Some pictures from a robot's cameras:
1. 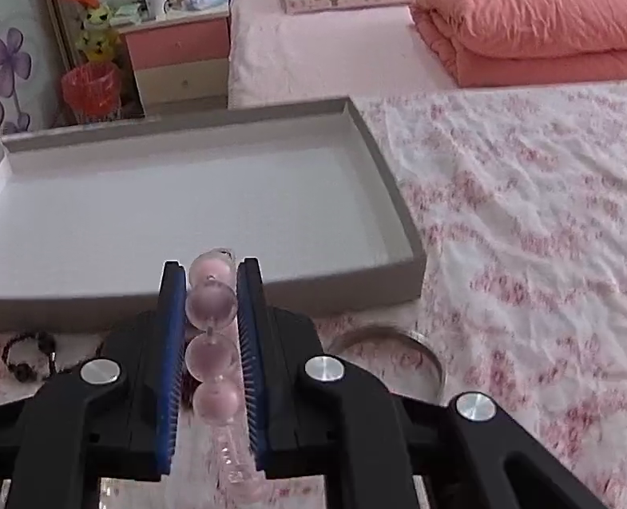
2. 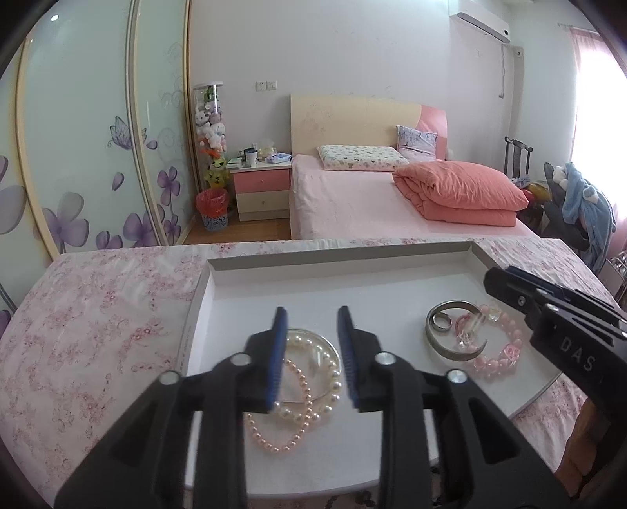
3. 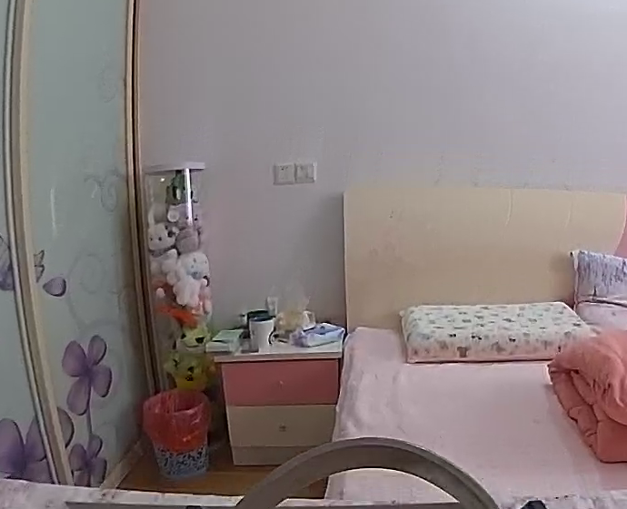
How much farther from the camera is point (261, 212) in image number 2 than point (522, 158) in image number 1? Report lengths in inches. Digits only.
59.0
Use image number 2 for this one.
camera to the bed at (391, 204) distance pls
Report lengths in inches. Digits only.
46.1
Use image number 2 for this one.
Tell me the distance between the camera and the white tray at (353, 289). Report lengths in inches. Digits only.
9.5
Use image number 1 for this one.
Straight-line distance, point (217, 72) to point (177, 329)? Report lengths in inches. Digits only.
78.5
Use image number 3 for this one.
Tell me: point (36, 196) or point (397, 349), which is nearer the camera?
point (36, 196)
